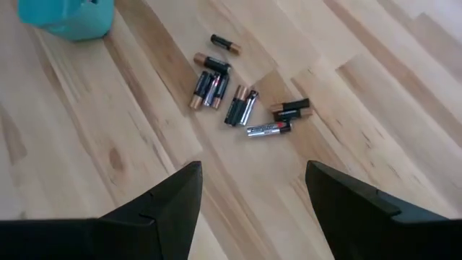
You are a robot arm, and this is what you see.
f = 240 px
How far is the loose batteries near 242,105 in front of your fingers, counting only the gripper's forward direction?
17.5 centimetres
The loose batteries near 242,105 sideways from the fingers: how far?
0.3 centimetres to the left
